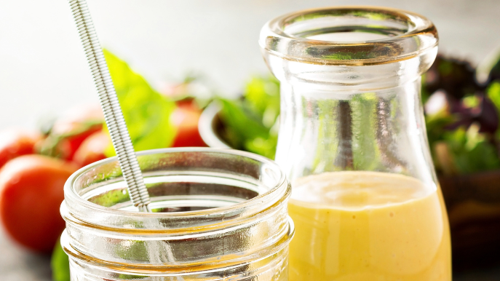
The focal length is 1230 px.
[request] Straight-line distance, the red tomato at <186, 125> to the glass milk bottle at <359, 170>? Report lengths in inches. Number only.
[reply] 10.7
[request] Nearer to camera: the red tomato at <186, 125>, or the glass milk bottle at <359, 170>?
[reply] glass milk bottle
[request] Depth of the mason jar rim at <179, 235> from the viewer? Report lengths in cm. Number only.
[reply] 35.5
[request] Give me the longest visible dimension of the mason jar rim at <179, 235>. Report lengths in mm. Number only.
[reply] 66
